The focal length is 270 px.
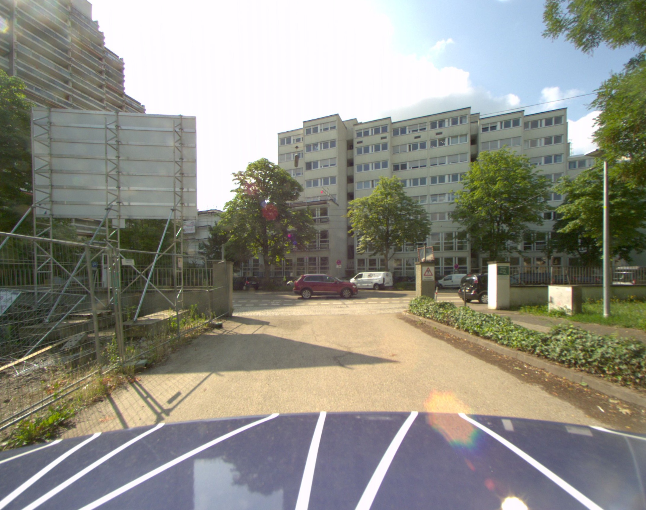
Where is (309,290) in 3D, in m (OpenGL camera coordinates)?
(-0.86, -2.43, -17.98)

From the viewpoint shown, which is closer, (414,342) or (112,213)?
(414,342)

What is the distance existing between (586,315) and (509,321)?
1914mm

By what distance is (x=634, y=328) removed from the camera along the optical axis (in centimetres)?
654

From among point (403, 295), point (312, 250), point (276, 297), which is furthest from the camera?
point (312, 250)

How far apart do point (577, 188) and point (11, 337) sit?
2449 cm

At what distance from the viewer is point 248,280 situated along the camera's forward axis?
27.9 m

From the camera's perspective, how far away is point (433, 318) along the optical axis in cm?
732

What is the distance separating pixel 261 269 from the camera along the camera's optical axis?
41.3m

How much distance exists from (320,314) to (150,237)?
972 inches

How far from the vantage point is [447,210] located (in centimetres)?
3971

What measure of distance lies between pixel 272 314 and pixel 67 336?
21.4 ft

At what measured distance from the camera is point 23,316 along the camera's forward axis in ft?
21.8

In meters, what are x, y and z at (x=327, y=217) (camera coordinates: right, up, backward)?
(0.61, 4.99, -37.08)

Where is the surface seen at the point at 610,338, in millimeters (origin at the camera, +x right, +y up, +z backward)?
(7013, -2027, -6405)

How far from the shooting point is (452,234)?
39252 mm

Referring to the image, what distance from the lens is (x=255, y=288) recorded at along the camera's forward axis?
1115 inches

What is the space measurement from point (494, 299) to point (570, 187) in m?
9.61

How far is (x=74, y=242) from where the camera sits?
4086 cm

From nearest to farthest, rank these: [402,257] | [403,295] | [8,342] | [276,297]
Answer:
[8,342], [276,297], [403,295], [402,257]

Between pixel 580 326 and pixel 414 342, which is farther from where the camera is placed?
pixel 580 326

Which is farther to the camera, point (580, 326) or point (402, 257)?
point (402, 257)

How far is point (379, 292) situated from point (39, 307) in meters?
23.7
